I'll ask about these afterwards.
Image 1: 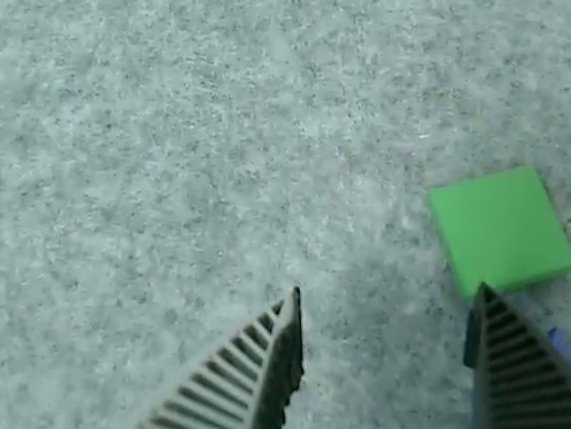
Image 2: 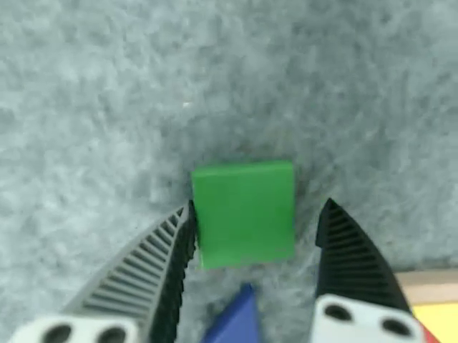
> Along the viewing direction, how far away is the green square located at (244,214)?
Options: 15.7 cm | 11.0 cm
11.0 cm
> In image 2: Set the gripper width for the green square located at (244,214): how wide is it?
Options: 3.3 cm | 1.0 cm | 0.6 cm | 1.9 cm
3.3 cm
